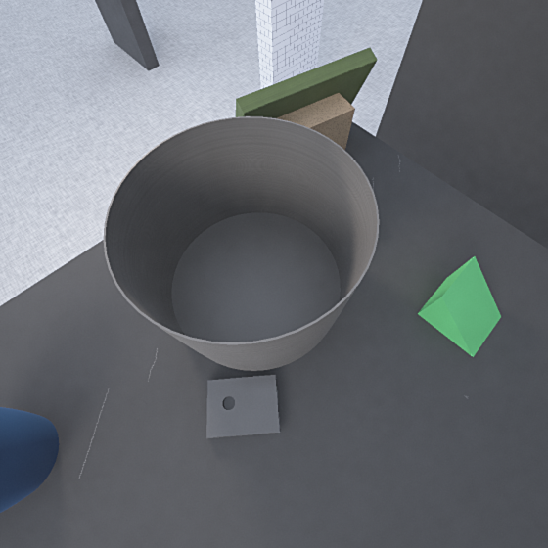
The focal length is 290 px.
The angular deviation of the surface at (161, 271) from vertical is 1°.
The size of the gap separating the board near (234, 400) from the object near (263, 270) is 5 millimetres.
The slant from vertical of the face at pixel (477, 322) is 51°.
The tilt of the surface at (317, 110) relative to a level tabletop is 0°.
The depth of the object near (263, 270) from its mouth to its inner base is 124 millimetres.
